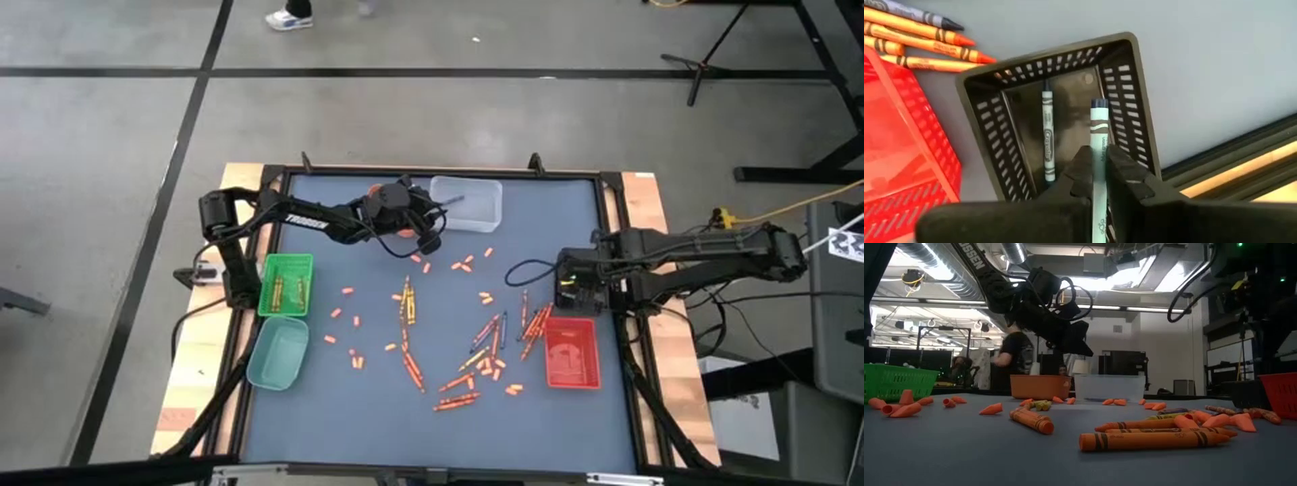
distance between the surface at <1155, 74> and the black slotted basket at <1131, 101> = 5.8 cm
depth at the black slotted basket at <1131, 101> = 16.0 cm
depth order the surface at <1139, 85> vs the surface at <1182, 190> - farther = the surface at <1182, 190>
nearer the camera, the surface at <1155, 74> or the surface at <1276, 82> = the surface at <1155, 74>
further back: the surface at <919, 162> or the surface at <1246, 33> = the surface at <1246, 33>
